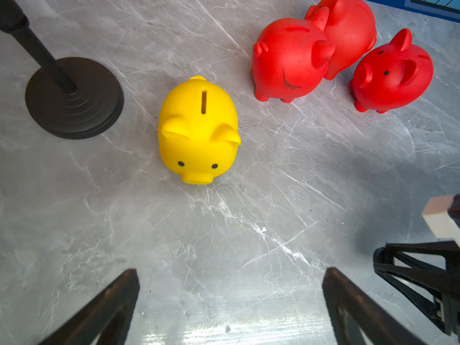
Query: Exercise: find the lateral displacement from the fingertips to the yellow piggy bank.
Result: left: 3.4 centimeters
Query: With depth held fixed, what translation aligns the gripper with the round-based stand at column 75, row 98?
Result: left: 20.7 centimeters / up: 5.2 centimeters
Query: How far ahead of your fingertips is the yellow piggy bank, counting only the way the gripper faces?
Result: 12.8 centimeters
